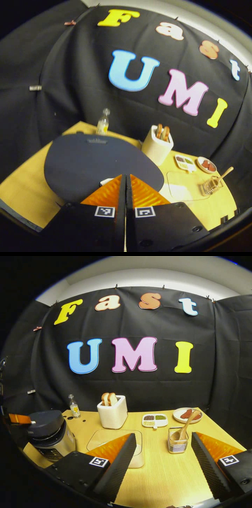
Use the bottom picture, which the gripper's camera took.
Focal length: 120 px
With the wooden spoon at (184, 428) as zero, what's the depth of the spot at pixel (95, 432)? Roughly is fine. Approx. 9 inches.
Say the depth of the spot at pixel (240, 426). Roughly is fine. Approx. 21 inches.
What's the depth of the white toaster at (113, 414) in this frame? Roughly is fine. Approx. 23 inches.
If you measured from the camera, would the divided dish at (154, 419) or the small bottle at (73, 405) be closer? The divided dish.
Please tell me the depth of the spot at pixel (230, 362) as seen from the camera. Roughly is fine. Approx. 28 inches.
